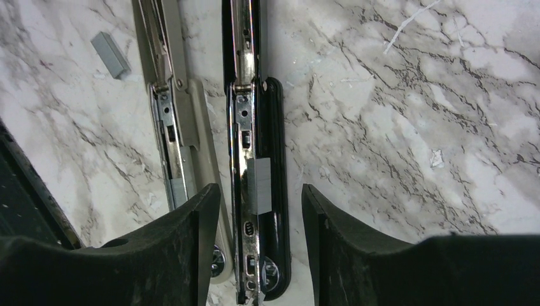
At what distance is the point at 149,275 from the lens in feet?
0.208

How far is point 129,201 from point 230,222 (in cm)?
9.1

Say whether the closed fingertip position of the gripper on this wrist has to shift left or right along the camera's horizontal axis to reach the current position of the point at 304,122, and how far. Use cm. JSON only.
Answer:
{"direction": "right", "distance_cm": 2.7}

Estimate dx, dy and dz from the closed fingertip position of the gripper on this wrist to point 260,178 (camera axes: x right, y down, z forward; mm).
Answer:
(-2, -5, 16)

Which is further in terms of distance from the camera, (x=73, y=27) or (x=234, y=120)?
(x=73, y=27)

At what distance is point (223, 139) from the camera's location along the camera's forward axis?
7.99 inches

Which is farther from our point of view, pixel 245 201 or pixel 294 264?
pixel 294 264

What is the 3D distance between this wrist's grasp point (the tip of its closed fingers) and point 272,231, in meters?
0.047

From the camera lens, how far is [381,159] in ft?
0.577

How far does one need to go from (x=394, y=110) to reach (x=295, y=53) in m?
0.073

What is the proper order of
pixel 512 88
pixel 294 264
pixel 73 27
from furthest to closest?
pixel 73 27 > pixel 294 264 > pixel 512 88

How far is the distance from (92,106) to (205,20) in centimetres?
12.1

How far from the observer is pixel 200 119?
0.647 ft

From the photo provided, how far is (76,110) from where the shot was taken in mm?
233

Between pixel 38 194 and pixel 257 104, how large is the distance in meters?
0.241

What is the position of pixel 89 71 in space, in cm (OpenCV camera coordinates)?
(-15.0, -6.9, 22.5)

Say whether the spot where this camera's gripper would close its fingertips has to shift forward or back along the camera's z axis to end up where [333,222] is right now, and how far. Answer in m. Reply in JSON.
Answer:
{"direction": "back", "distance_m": 0.059}

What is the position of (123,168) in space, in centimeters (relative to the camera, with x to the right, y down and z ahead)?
(-12.3, 1.2, 22.7)

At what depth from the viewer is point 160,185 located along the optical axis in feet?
0.722

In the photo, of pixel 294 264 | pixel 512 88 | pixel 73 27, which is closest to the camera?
pixel 512 88

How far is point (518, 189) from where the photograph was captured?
0.159 metres

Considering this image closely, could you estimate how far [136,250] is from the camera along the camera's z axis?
62 millimetres

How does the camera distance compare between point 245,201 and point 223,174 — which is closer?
point 245,201

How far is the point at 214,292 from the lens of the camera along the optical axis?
8.59 inches

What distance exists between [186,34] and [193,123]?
0.066m

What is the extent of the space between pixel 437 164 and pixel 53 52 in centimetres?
31.0

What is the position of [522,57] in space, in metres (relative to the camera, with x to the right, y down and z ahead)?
(0.139, -0.054, 0.152)
